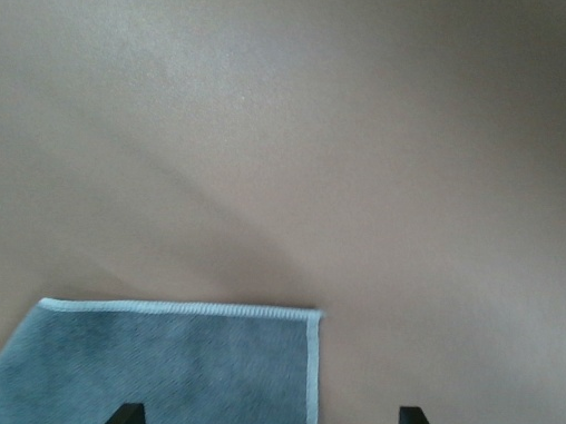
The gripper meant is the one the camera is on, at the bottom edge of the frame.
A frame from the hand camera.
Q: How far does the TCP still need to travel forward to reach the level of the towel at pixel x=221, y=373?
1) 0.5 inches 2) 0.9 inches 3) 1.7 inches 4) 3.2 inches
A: 4
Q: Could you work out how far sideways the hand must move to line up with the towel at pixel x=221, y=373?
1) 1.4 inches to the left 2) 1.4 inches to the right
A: 1
